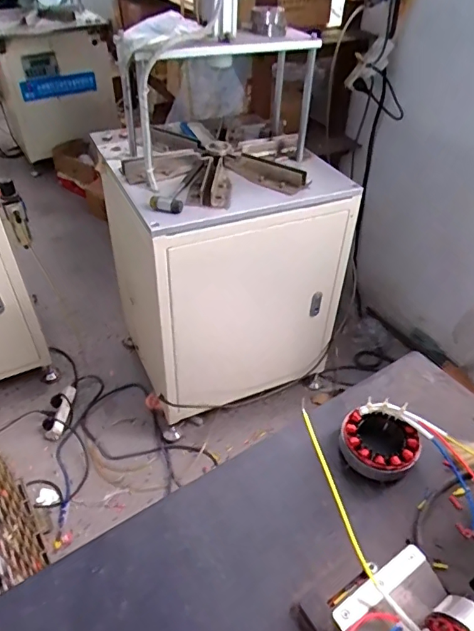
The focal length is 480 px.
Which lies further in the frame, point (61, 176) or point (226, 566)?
point (61, 176)

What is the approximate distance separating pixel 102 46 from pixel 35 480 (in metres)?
2.069

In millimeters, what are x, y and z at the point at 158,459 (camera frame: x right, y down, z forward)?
(-231, 428, 1430)

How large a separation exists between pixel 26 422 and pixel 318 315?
36.87 inches

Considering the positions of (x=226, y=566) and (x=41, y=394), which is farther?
(x=41, y=394)

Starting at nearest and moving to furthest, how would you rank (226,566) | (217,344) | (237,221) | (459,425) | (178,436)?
(226,566) → (459,425) → (237,221) → (217,344) → (178,436)

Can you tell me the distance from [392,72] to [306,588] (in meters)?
1.462

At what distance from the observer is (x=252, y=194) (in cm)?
114.0

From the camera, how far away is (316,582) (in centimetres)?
46.4

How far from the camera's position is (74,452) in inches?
56.12

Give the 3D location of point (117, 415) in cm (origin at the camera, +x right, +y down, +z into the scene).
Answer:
(-37.8, 31.6, 152.7)

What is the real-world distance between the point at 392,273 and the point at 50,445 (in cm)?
134.3

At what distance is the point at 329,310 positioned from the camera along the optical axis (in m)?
1.382

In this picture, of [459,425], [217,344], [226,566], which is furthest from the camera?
[217,344]

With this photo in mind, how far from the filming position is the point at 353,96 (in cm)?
154.9

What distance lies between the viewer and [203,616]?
17.40 inches

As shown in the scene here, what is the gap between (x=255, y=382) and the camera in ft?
4.686

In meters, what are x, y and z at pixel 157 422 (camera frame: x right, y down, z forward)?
(-0.242, 0.329, 1.477)

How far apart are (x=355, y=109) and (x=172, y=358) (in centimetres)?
98.6

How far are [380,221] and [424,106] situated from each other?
416 mm

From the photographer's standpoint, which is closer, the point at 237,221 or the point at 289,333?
the point at 237,221

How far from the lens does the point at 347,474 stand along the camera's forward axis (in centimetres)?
55.0

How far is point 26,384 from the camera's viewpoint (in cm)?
160.1
